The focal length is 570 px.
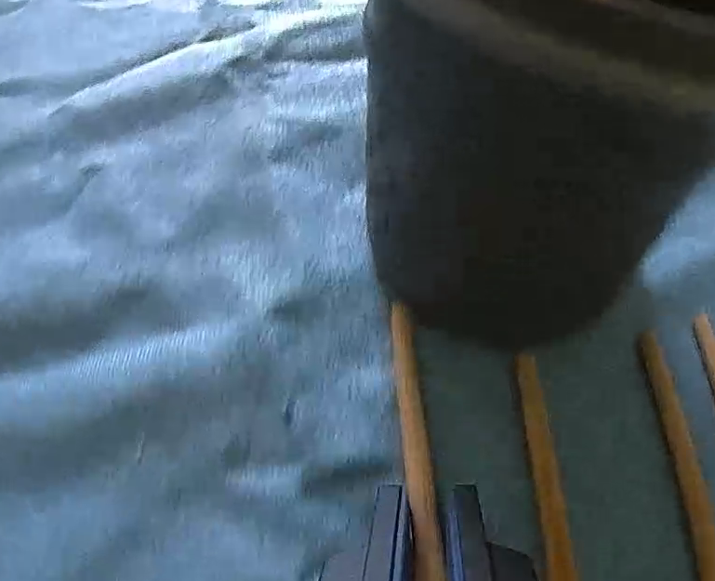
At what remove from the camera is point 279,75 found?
176mm

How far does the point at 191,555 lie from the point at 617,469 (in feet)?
0.320

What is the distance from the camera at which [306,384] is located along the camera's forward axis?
0.125 metres

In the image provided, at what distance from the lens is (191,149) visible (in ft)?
0.532

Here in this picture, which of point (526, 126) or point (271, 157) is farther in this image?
point (271, 157)

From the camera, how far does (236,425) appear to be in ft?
0.398

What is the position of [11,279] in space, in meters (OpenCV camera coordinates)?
(-0.100, -0.006, 0.144)

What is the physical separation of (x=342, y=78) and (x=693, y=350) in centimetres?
13.1

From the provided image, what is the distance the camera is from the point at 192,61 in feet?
0.603

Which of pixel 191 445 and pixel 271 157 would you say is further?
pixel 271 157

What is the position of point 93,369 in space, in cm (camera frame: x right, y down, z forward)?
(-6.5, 1.8, 12.9)

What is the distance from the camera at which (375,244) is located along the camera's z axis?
0.134m

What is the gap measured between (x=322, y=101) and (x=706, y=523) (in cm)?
15.7

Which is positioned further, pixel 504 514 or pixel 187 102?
pixel 187 102

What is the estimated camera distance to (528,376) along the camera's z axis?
0.127 meters

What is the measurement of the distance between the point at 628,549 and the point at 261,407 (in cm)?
8.9

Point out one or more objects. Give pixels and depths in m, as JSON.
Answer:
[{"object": "dark utensil holder", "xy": [546, 127], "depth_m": 0.075}]

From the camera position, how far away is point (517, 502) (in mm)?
115
